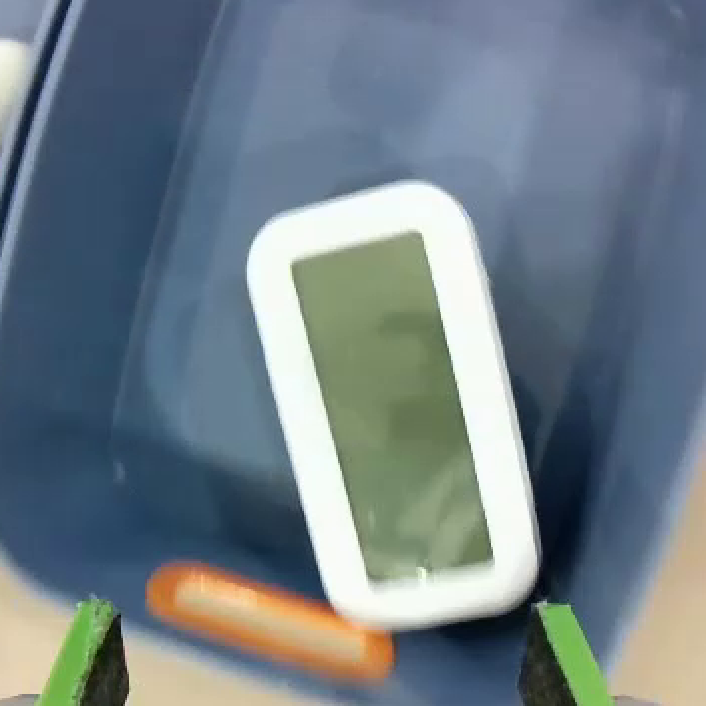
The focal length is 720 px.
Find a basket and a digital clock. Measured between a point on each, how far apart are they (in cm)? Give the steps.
Basket: at (673, 289), depth ≈ 20.6 cm
Digital clock: at (394, 398), depth ≈ 21.4 cm
Difference in the image plane ≈ 9.7 cm
Depth difference = 21.4 - 20.6 = 0.8 cm
Total distance = √(difference in the image plane² + depth difference²) = √(9.7² + 0.8²) = 9.7 cm
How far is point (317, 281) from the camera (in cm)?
21.1
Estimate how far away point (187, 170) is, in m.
0.266
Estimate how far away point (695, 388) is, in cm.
17.1
